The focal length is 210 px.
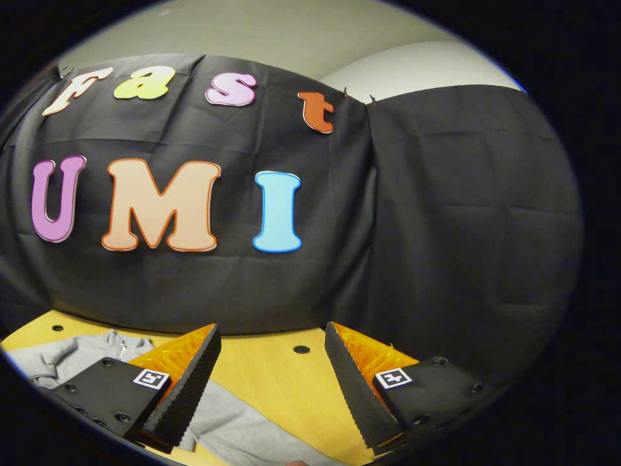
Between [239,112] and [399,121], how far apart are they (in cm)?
86.7

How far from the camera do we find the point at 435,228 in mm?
763

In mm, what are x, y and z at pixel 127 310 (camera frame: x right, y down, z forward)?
(-574, 289, 428)

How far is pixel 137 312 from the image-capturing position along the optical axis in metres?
0.45

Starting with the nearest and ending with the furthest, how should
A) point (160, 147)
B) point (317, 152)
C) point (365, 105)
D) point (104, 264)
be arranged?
1. point (104, 264)
2. point (160, 147)
3. point (317, 152)
4. point (365, 105)

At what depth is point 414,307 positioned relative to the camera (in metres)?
0.74

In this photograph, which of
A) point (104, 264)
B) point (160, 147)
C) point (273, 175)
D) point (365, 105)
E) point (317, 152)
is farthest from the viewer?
point (365, 105)

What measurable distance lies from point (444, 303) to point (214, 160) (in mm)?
1049

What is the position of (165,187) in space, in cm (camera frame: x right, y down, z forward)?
(-44.5, -17.0, 52.3)

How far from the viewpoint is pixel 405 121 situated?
3.035 feet

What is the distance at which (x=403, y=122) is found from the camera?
0.94m

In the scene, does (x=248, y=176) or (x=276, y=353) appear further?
(x=248, y=176)

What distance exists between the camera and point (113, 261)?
41.5 centimetres

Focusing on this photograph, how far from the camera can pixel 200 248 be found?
1.877ft

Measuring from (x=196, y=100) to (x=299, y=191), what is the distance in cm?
61.8

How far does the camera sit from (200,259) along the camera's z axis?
0.57 m

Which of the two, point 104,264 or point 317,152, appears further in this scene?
point 317,152

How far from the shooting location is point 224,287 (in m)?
0.59

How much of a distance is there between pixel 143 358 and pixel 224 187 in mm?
662

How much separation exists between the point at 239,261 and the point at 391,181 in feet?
2.68

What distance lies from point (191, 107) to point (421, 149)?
40.91 inches

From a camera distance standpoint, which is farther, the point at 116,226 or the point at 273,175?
the point at 273,175

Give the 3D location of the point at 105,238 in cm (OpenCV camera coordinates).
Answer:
(-60.7, 1.3, 39.6)
